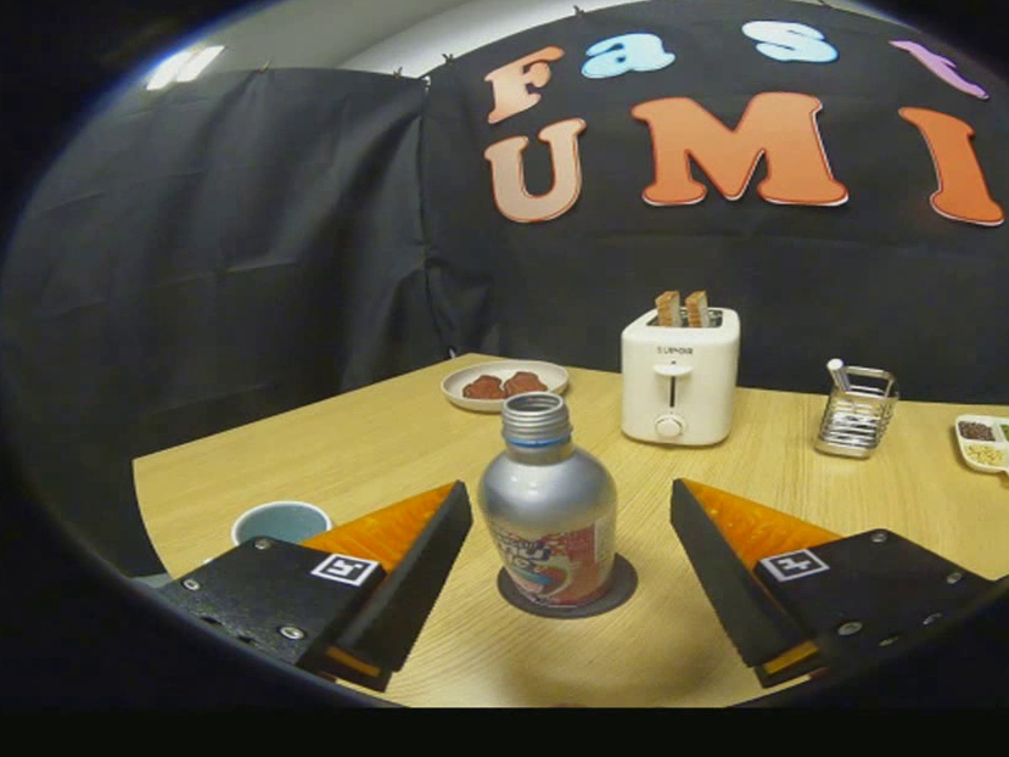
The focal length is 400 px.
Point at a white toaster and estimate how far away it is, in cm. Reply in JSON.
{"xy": [679, 358], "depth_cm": 37.6}
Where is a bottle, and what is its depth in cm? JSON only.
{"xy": [544, 492], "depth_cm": 16.5}
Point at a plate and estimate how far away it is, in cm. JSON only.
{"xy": [502, 368], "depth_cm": 67.6}
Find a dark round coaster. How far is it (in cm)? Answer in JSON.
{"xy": [626, 577], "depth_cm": 22.7}
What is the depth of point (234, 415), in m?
0.576
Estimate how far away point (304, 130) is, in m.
0.602
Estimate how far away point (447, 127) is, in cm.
77.0
